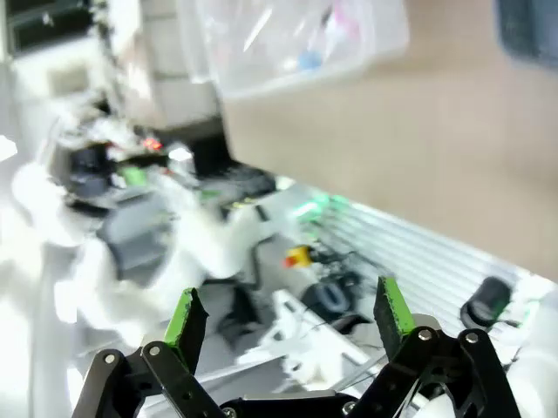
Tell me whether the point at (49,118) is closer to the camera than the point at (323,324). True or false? False
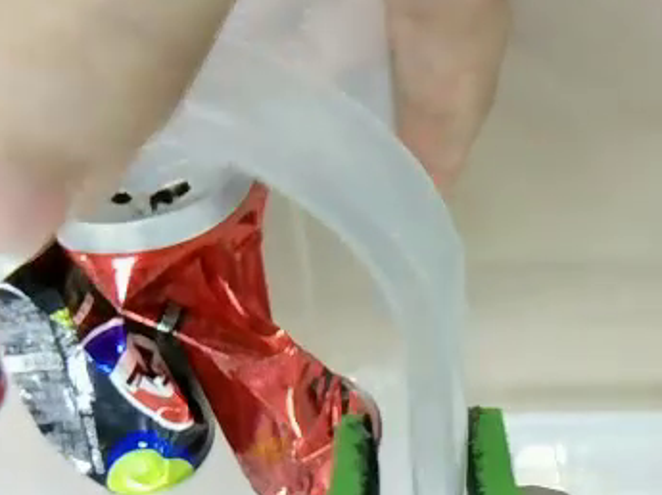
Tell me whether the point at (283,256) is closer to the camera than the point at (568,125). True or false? False
